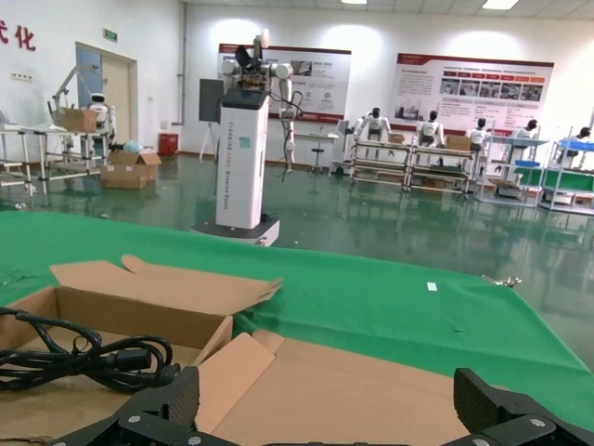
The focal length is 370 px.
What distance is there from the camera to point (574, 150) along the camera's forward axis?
5035 mm

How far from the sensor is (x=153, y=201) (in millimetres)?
4231

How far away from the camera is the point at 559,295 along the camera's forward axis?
8.782ft

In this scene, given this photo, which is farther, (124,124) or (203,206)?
(124,124)

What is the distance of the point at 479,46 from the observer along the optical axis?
5.913 m

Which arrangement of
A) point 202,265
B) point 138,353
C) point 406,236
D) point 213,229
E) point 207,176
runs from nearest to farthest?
1. point 138,353
2. point 202,265
3. point 213,229
4. point 406,236
5. point 207,176

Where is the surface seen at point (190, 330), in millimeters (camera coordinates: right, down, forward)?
(-136, 132, 456)

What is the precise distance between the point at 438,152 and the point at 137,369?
237.62 inches

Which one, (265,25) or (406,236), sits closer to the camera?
(406,236)

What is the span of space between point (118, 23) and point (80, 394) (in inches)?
263.34

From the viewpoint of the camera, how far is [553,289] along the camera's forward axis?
275.9 centimetres

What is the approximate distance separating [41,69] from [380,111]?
199.55 inches

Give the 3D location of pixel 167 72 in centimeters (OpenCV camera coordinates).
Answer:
(-241.8, -281.6, 664.5)

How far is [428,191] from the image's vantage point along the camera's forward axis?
5.920 metres

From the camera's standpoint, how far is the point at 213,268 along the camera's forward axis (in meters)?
0.715

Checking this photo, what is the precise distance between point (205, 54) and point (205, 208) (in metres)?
3.961

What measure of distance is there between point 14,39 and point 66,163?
5.054ft

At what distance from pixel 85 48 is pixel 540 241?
6490 millimetres

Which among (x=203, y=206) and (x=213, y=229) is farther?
(x=203, y=206)

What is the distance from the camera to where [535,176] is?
5.407 metres

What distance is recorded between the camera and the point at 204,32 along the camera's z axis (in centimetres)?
660.3

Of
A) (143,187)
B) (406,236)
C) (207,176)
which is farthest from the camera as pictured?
(207,176)

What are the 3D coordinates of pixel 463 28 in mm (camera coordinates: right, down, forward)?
(2706, -3234, 5915)
